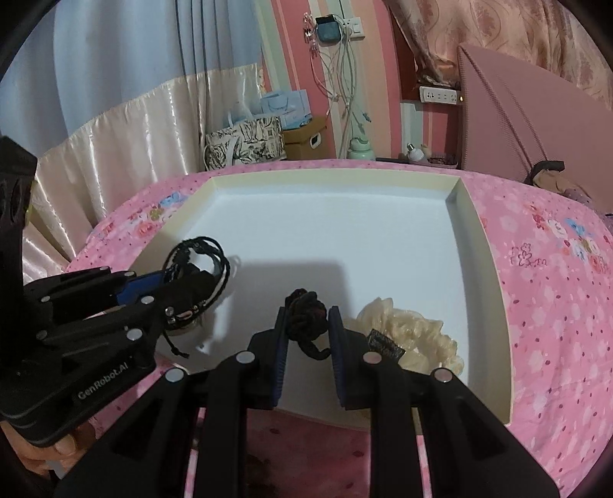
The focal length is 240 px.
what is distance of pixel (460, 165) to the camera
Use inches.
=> approx. 27.5 inches
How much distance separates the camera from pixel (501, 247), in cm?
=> approx. 17.0 centimeters
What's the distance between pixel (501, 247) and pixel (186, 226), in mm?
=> approx. 362 millimeters
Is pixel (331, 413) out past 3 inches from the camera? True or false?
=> true
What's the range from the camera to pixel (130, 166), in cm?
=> approx. 45.2 centimeters
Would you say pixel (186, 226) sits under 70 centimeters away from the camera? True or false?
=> true
